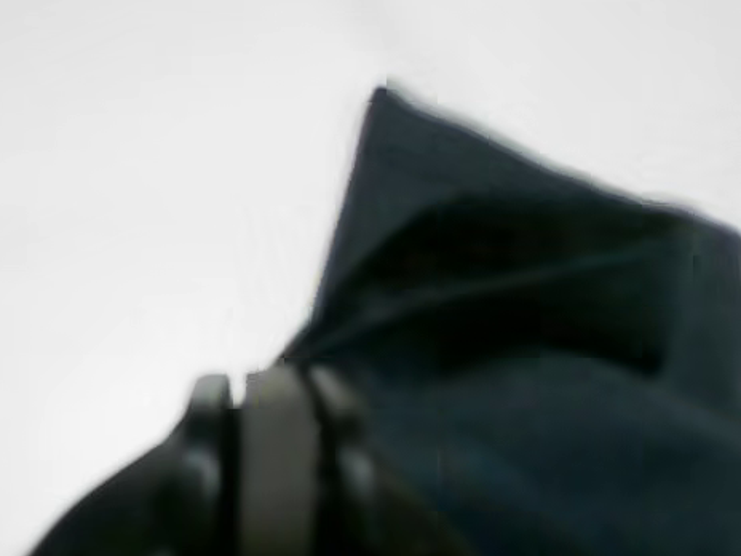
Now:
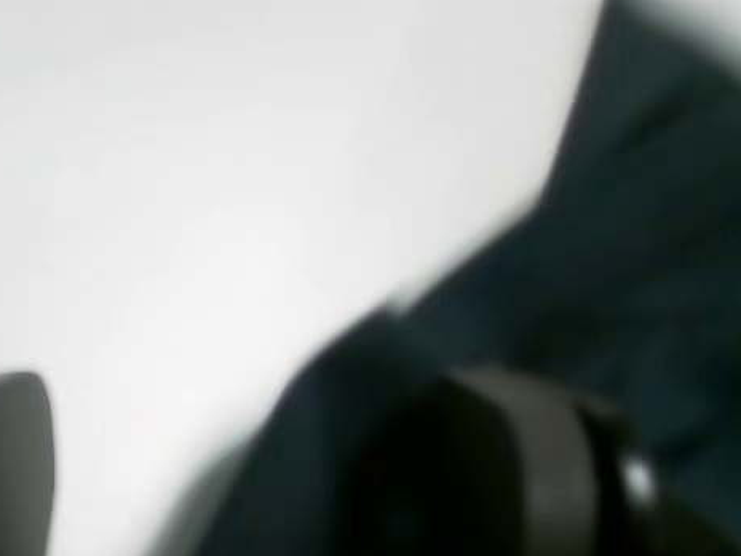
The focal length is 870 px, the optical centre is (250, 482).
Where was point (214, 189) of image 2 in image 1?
[18, 360]
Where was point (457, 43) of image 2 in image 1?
[256, 195]
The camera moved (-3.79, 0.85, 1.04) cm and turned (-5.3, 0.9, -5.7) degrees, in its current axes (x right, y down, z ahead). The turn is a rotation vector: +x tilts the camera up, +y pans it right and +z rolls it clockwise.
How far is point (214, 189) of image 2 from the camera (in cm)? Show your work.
Same point in image 1: (18, 360)
Lens distortion: small
Corrected for the turn = (18, 360) rotated by (5.3, -0.9, 5.7) degrees = (16, 252)
Disparity in x = 16 - 214 = -198 px
Pixels from centre = 16 - 250 = -234 px
Depth = (focal length * move right - pixels from centre * move ahead) / disparity = (870 * (-3.79) - (-234) * 1.04) / (-198) = (-3297.3 - (-243.36)) / (-198) = -3053.94 / (-198) = 15.4 cm
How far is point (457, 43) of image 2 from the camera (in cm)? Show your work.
Same point in image 1: (256, 195)
Lens distortion: small
Corrected for the turn = (256, 195) rotated by (5.3, -0.9, 5.7) degrees = (276, 104)
Disparity in x = 276 - 457 = -181 px
Pixels from centre = 276 - 250 = 26 px
Depth = (focal length * move right - pixels from centre * move ahead) / disparity = (870 * (-3.79) - 26 * 1.04) / (-181) = (-3297.3 - 27.04) / (-181) = -3324.34 / (-181) = 18.4 cm
